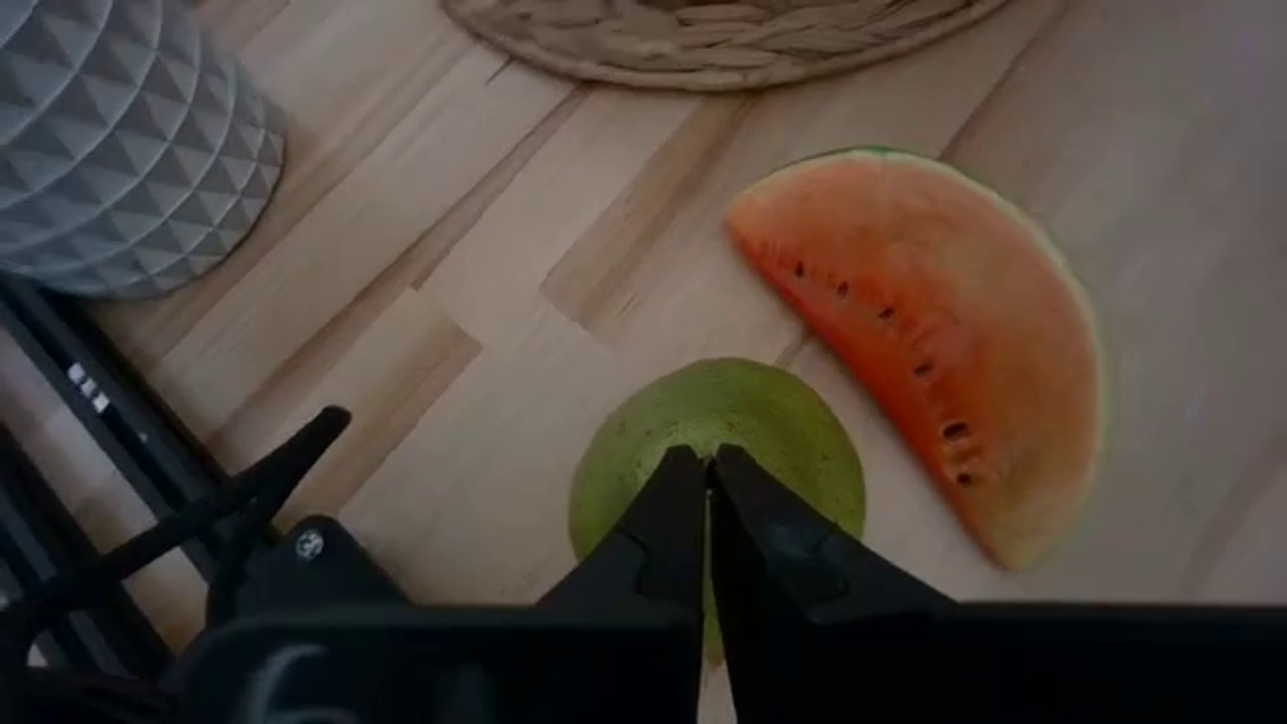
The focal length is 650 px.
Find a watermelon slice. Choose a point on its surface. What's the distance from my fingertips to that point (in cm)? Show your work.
Where the fingertips would meet: at (708, 481), depth ≈ 11.0 cm
Watermelon slice: at (922, 274), depth ≈ 20.1 cm
Ahead = object depth − fingertip depth = 20.1 − 11.0 = 9.1 cm
Right of the fingertips ≈ 7.5 cm
Down from the fingertips ≈ -4.8 cm
Straight-line distance = √(ahead² + right² + down²) = √(9.1² + 7.5² + (-4.8)²) = 12.7 cm
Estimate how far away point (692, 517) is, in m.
0.077
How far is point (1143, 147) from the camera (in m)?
0.235
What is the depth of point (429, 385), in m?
0.252
